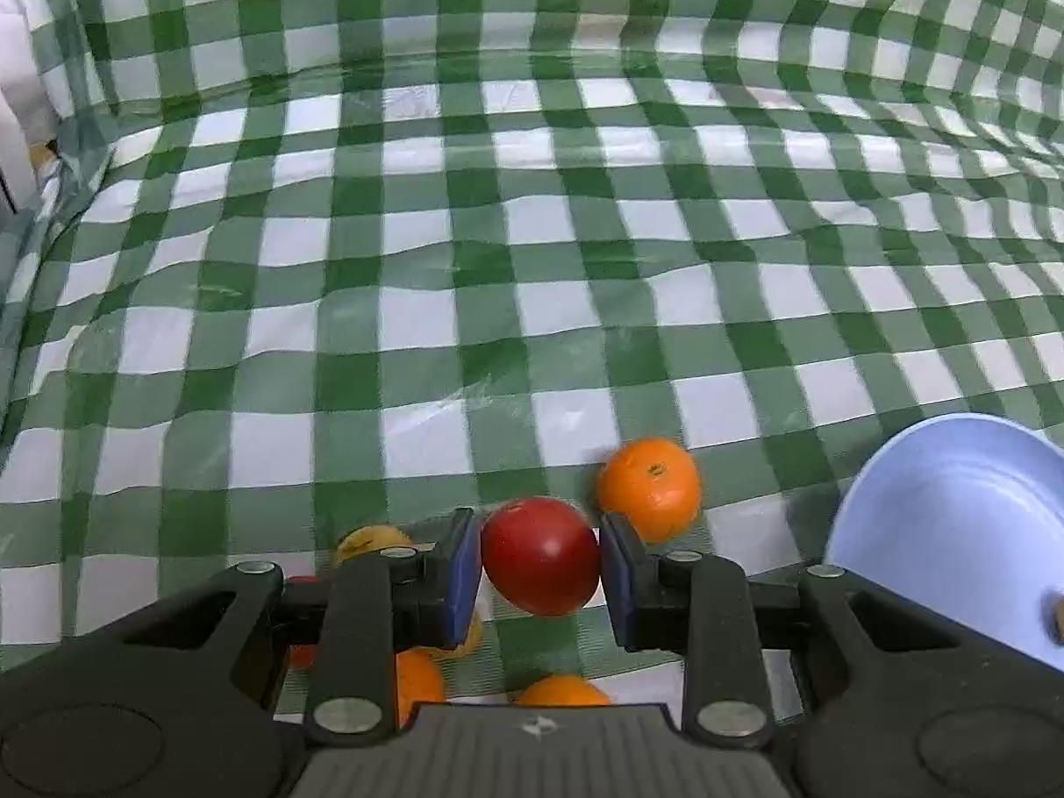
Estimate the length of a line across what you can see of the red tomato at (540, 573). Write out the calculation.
Actual span ~ 2.8 cm
Opposite edges: (540, 497), (540, 615)
Apparent span = 615 - 497 = 118 px
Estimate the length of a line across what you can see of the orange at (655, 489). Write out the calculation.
Actual span ~ 3.8 cm
Opposite edges: (612, 456), (694, 518)
Apparent span = sqrt((694 - 612)**2 + (518 - 456)**2) = 103 px
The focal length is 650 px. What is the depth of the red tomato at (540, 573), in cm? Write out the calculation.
Distance = focal length * actual span / apparent span = 650 * 2.8 / 118 = 15.4 cm
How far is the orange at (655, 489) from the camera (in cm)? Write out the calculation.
Distance = focal length * actual span / apparent span = 650 * 3.8 / 103 = 24.0 cm
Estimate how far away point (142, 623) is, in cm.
7.0
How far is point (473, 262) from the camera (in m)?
0.31
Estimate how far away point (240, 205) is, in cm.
31.4
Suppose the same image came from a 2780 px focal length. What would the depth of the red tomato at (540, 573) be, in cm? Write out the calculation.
Distance = focal length * actual span / apparent span = 2780 * 2.8 / 118 = 66.0 cm
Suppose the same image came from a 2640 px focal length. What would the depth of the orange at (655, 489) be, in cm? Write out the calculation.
Distance = focal length * actual span / apparent span = 2640 * 3.8 / 103 = 97.4 cm
